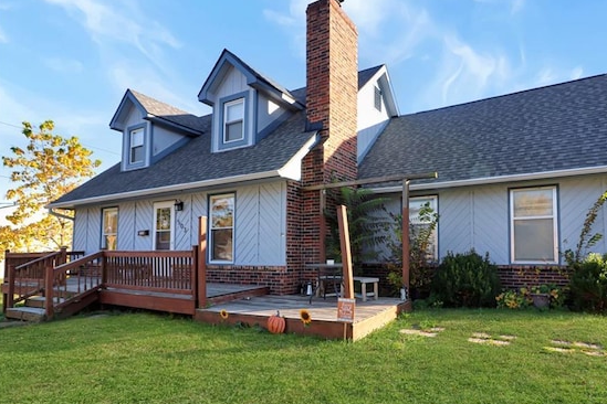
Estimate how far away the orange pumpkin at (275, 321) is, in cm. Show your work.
Edges: (276, 311), (276, 334)
Actual size ≈ 34.4 cm
Size in pixels = 334 − 311 = 23 px
Focal length ≈ 380 px
Distance from the camera = focal length × actual size / size in pixels = 380 × 34.4 / 23 = 568.3 cm
